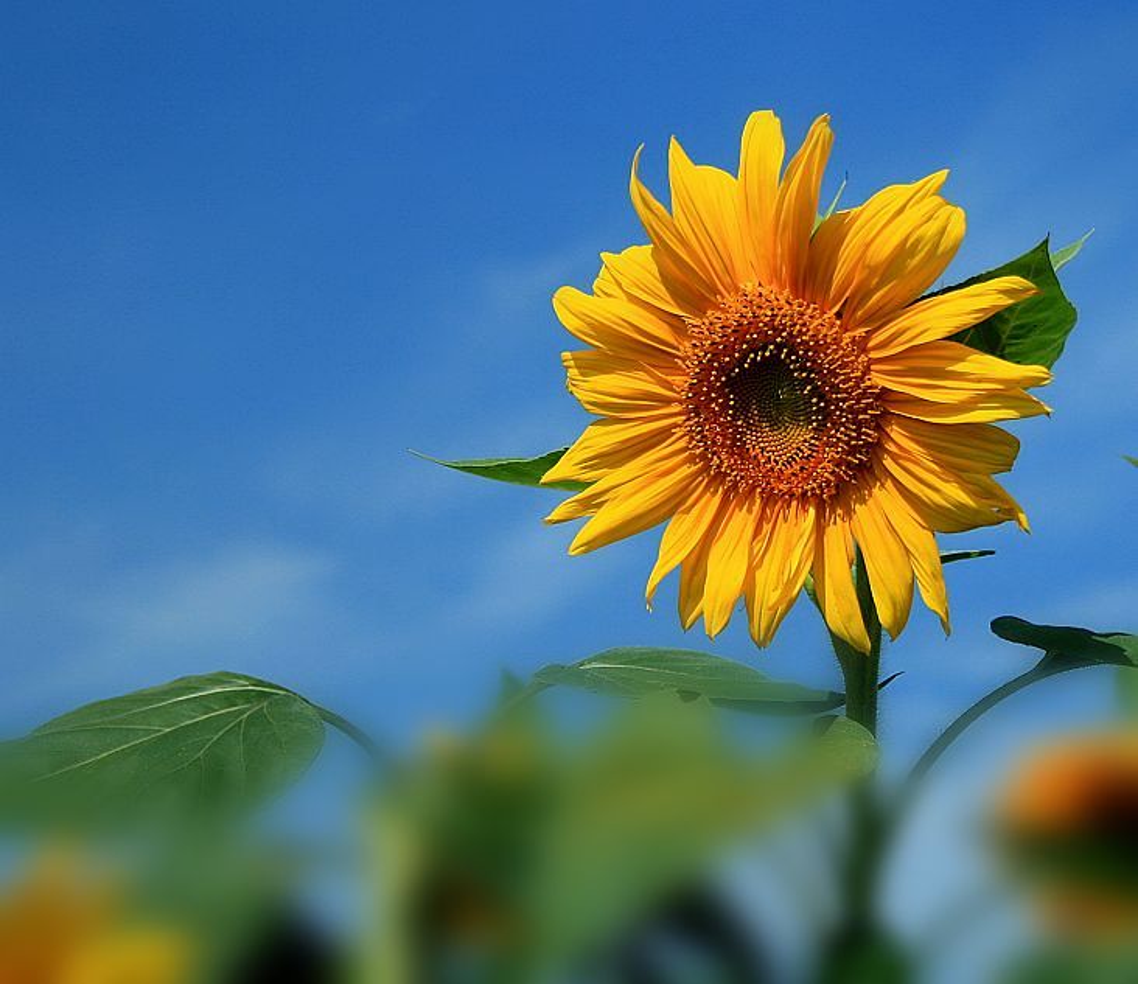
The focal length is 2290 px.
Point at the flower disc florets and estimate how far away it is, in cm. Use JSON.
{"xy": [779, 395], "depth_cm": 76.4}
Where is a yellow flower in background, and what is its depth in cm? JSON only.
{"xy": [790, 392], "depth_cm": 75.9}
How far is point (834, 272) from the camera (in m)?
0.714
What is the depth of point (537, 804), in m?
0.145
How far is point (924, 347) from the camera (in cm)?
71.0
